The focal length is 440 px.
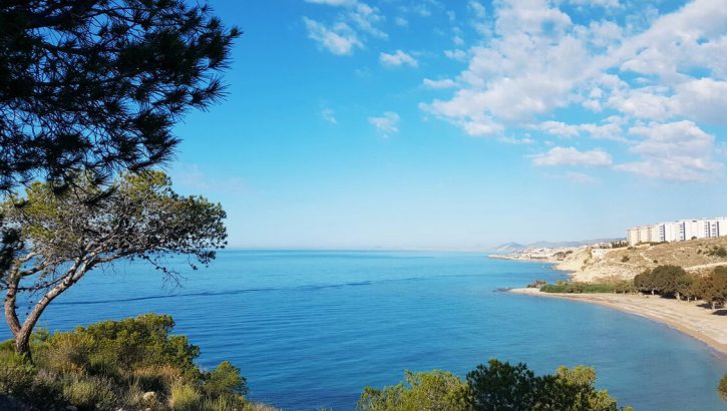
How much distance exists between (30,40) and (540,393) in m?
9.98

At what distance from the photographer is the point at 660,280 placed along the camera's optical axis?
184 ft

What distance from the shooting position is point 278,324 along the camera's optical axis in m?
44.1

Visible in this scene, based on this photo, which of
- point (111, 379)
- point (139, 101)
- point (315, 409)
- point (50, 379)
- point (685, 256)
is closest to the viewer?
point (139, 101)

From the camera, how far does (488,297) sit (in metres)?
69.2

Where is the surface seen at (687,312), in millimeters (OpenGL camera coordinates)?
(33891, -11175, -45656)

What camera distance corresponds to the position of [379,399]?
10.5m

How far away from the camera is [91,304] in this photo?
2073 inches

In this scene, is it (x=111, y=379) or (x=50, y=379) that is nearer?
(x=50, y=379)

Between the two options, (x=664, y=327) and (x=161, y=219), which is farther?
(x=664, y=327)

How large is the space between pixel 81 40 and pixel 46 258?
315 inches

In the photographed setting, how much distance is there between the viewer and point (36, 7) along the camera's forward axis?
393cm

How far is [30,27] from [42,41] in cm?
13

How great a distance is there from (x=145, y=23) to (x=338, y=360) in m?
29.9

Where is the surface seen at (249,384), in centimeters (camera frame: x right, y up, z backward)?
(-660, -1033, -2519)

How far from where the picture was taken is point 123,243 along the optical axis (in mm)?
10430

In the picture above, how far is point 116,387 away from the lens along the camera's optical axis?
9.35 meters

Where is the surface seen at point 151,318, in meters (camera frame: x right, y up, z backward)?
(-6.82, -3.63, -14.05)

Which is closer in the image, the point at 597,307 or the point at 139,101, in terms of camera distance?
the point at 139,101

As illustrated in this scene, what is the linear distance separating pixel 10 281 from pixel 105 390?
3305 millimetres

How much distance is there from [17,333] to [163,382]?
11.2 feet

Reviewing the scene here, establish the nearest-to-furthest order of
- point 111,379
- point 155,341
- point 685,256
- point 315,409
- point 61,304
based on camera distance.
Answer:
point 111,379
point 155,341
point 315,409
point 61,304
point 685,256

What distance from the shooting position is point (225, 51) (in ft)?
15.4
